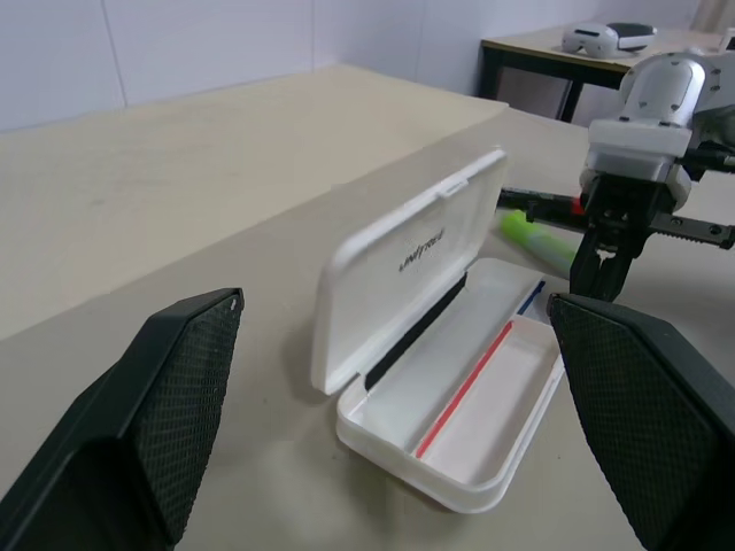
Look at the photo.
- Need to know if the spot at pixel x=494, y=274 is further from the camera than the spot at pixel x=284, y=211. True or false?
- false
- What's the depth of the spot at pixel x=271, y=520 in this frame (cm)?
- ~18.5 cm
- Give me the depth of the spot at pixel x=618, y=335. Report lengths in cm.
- ~7.6 cm
- Tell me the distance between the spot at pixel x=618, y=335 and the spot at pixel x=494, y=274. Report lengths in cm.
- ~26.8 cm
- How far from the camera would you say the spot at pixel x=470, y=356 is (cm)?
- ~27.4 cm
